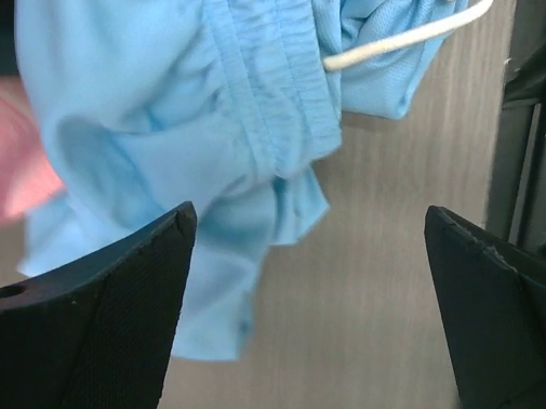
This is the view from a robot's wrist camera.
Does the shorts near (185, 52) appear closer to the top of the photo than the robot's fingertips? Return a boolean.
true
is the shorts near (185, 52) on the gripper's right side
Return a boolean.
false
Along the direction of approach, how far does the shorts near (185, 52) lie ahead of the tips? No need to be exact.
64 millimeters
